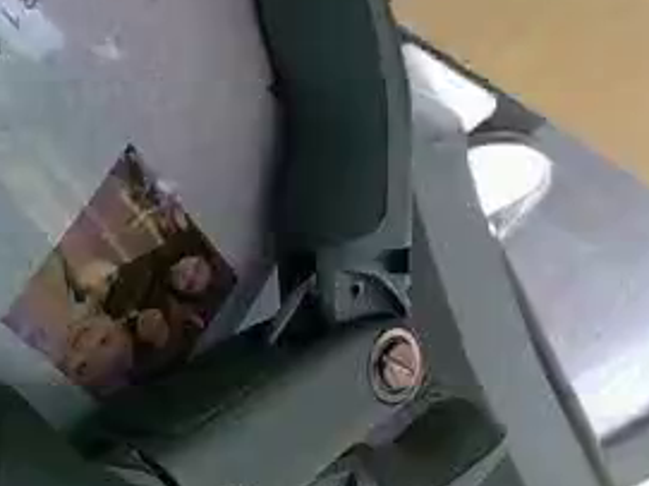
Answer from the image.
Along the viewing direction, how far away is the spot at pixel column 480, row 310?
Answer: I'd say 53.6 in.
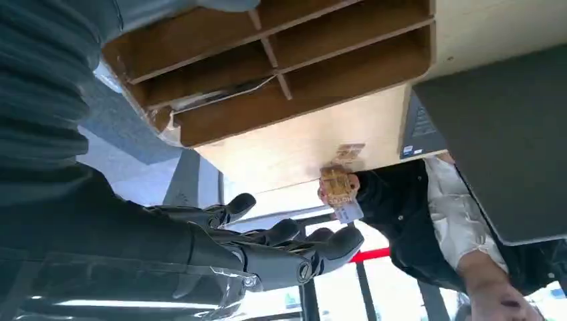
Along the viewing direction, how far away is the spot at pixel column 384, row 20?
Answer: I'd say 7.0 in.
